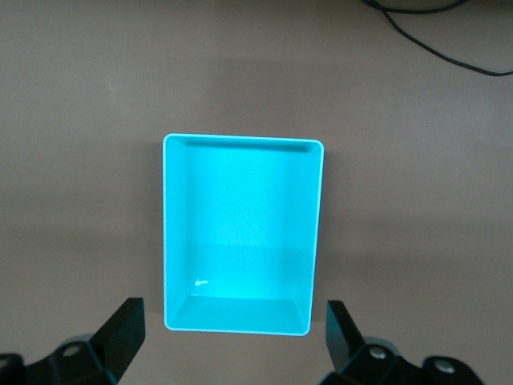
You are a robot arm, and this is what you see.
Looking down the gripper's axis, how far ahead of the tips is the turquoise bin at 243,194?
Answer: 0.414 metres
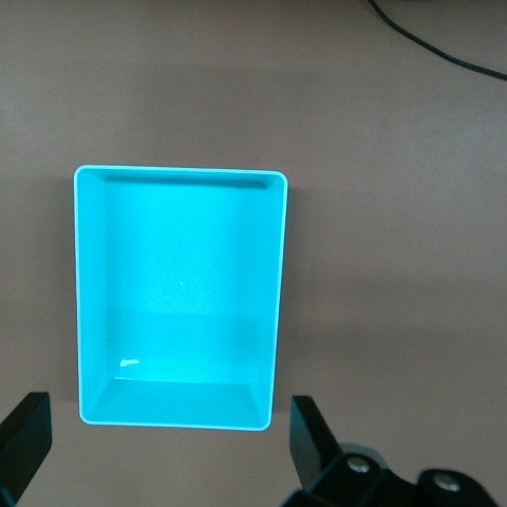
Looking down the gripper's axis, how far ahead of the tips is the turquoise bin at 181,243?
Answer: 0.413 metres
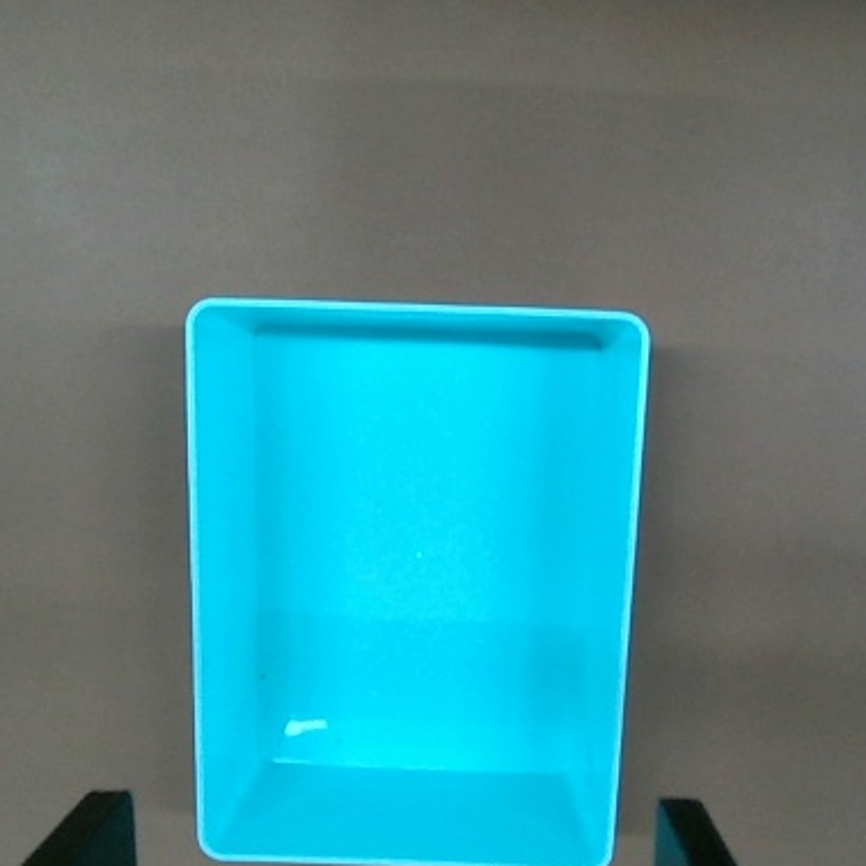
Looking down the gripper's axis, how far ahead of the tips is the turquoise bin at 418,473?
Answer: 0.413 metres
